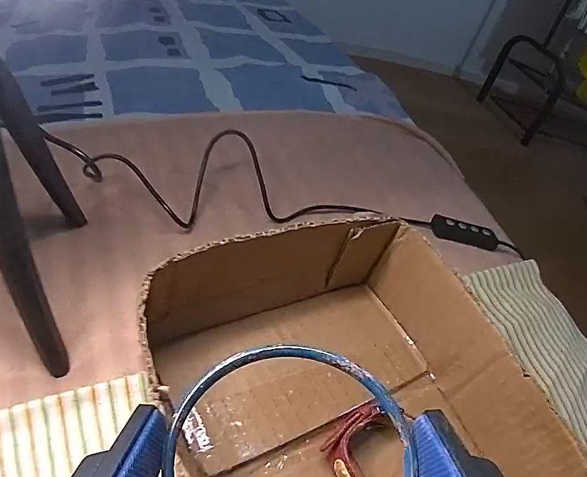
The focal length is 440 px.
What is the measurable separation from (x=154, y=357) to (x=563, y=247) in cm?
124.3

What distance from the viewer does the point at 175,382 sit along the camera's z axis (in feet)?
0.690

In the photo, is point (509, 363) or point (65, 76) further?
point (65, 76)

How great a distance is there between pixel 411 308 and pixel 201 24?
1.983 ft

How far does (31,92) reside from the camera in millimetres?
413

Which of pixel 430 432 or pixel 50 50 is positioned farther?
pixel 50 50

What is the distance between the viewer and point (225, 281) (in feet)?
0.732

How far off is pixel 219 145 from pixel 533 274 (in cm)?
31.3

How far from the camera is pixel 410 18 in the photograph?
1.611m

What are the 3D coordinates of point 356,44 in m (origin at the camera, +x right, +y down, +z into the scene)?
(0.254, -0.795, 1.649)

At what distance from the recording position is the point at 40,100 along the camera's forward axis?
403mm

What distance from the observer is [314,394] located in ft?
0.742

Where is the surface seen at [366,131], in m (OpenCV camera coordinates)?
(0.081, -0.122, 0.480)

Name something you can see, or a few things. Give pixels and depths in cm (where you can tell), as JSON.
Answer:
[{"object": "open cardboard box", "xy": [491, 330], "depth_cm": 22.3}, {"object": "cable", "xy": [198, 188]}, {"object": "tripod", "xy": [0, 195], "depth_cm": 16.3}, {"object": "red-brown bracelet", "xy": [352, 465]}]

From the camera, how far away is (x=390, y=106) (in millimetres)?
574

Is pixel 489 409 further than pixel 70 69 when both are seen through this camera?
No

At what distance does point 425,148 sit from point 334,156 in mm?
145

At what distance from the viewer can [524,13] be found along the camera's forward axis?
1.685 metres
